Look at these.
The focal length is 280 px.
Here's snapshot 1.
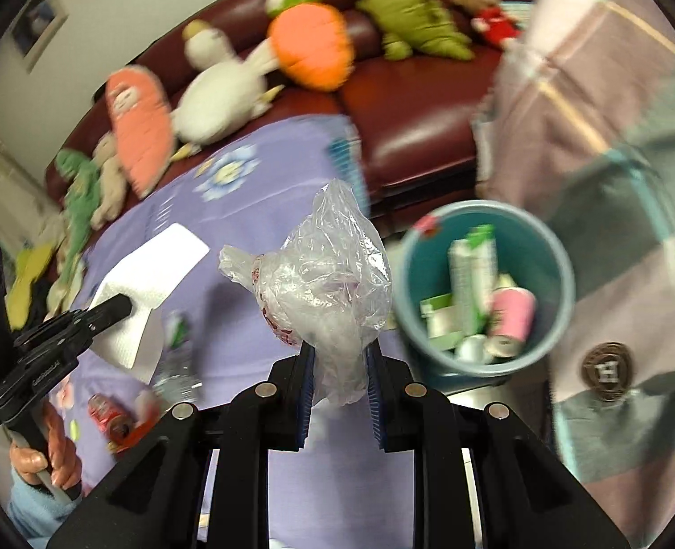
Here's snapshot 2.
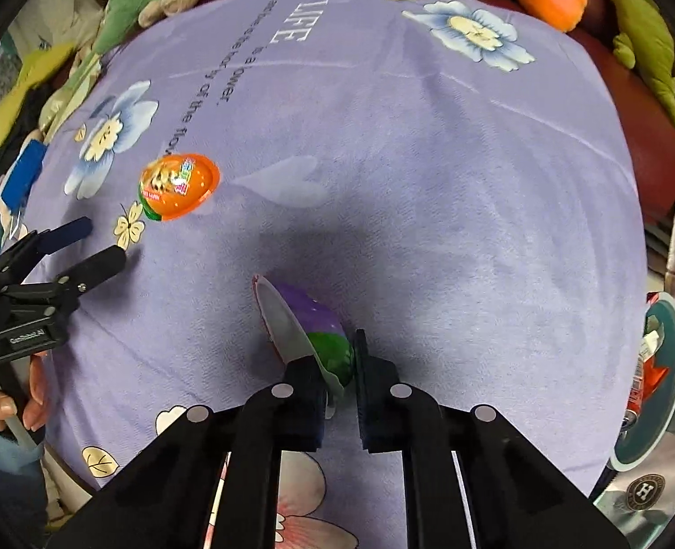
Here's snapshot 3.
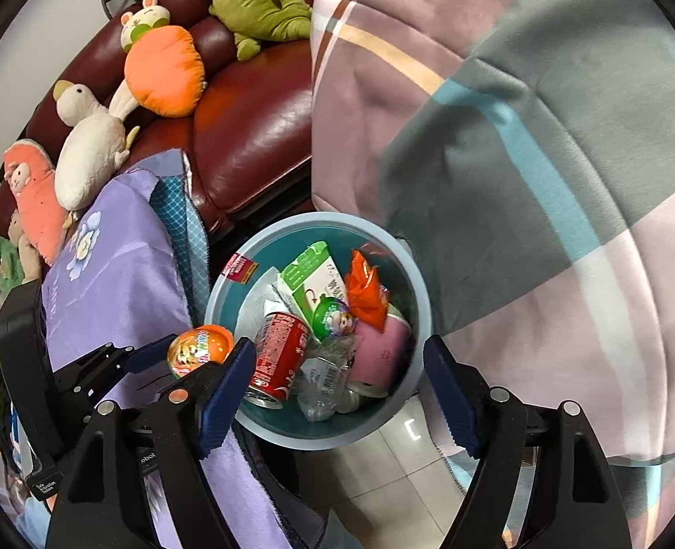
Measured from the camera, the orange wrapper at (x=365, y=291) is 276 millimetres away.
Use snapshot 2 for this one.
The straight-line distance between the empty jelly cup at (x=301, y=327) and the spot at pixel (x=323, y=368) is 19 millimetres.
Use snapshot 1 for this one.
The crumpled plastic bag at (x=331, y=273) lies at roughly 118 millimetres from the camera.
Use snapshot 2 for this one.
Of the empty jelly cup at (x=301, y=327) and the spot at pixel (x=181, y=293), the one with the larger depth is the spot at pixel (x=181, y=293).
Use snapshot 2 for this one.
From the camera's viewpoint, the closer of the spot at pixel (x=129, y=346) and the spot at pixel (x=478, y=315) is the spot at pixel (x=478, y=315).
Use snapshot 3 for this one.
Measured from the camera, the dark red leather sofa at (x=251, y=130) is 422 millimetres away.
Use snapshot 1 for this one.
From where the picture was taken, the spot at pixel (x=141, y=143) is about 695 millimetres away.
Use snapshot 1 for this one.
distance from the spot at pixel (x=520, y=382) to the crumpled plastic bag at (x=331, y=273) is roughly 708 millimetres
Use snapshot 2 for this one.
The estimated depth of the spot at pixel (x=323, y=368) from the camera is 102 millimetres.
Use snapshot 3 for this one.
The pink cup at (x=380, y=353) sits 288 millimetres from the camera.
